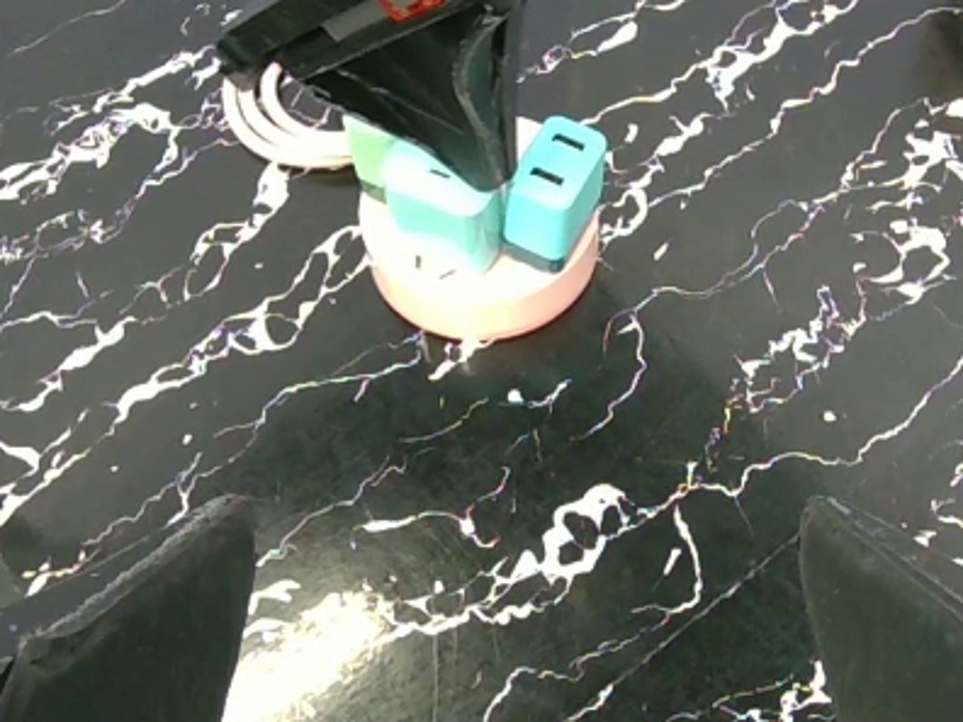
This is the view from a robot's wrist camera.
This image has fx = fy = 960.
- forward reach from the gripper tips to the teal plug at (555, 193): 0.195 metres.
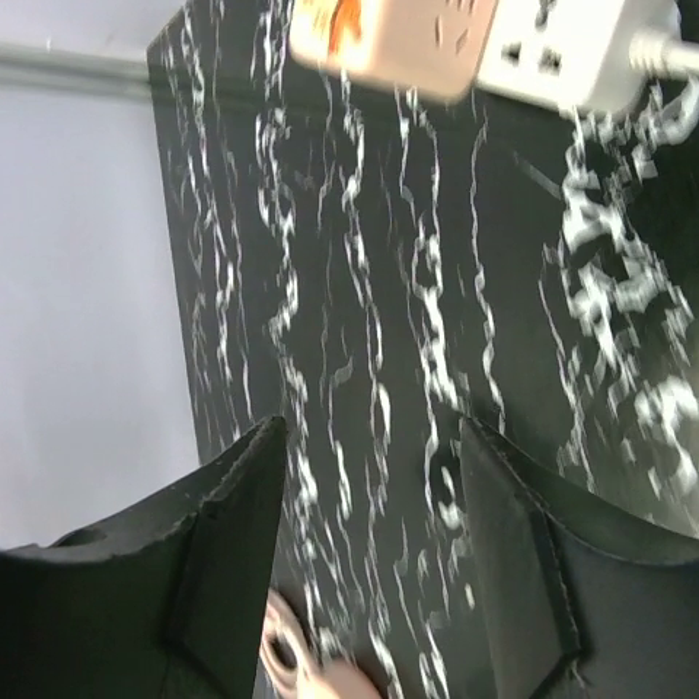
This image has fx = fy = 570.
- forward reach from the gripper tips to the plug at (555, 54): 0.138 metres.
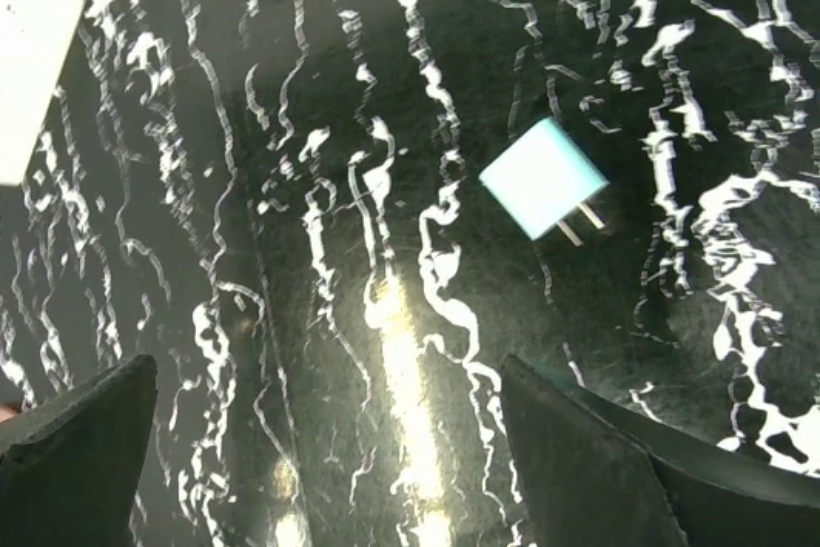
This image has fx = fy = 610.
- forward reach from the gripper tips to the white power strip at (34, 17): 0.335 metres.
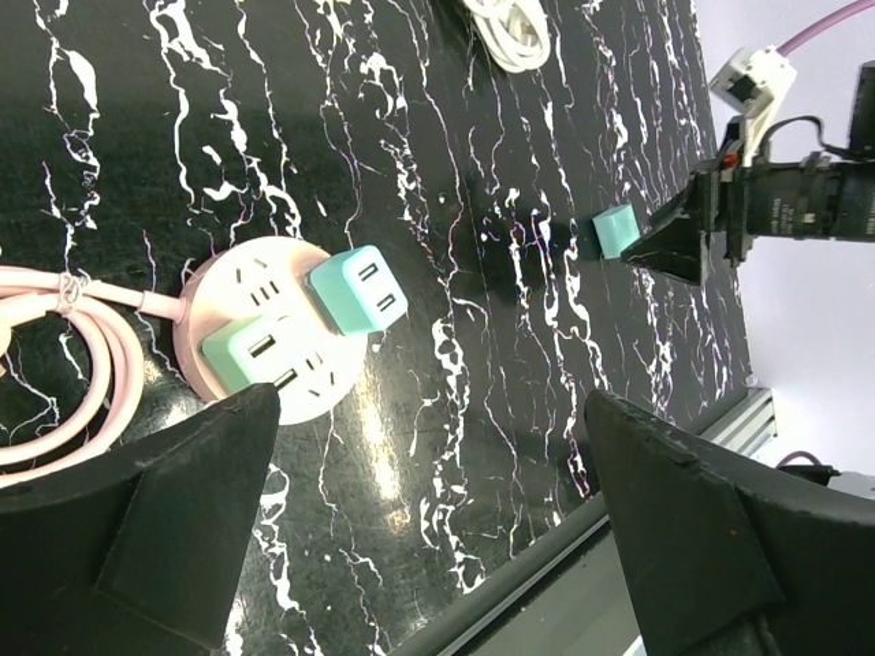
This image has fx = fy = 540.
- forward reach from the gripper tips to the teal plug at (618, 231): 0.326 metres.
